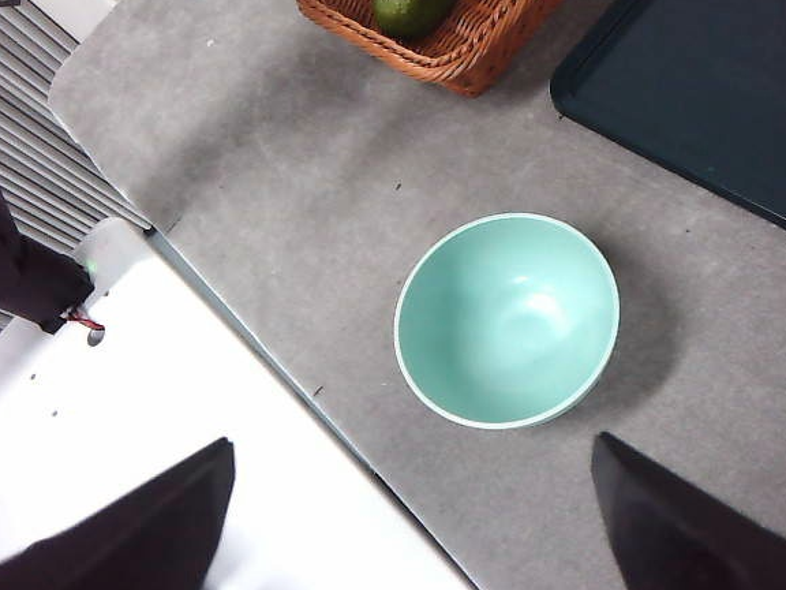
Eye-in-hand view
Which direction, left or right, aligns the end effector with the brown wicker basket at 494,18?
Confirmed: right.

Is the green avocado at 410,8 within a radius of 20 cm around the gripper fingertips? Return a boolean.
false

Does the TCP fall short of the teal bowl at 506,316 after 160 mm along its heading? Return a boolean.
true

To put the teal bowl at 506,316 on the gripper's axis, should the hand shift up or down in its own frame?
Go down.

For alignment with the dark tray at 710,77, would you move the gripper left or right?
Hmm, right.

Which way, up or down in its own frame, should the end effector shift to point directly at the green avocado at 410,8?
Shift up.

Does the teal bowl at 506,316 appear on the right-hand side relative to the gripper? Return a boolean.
true

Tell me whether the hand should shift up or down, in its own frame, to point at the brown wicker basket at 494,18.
It's up.

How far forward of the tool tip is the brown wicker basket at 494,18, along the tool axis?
Looks like 32 cm.

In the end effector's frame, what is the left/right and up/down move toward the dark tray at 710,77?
Go 18 cm to the right and 7 cm up.

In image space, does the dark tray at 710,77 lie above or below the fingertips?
The dark tray at 710,77 appears above the fingertips in the photo.

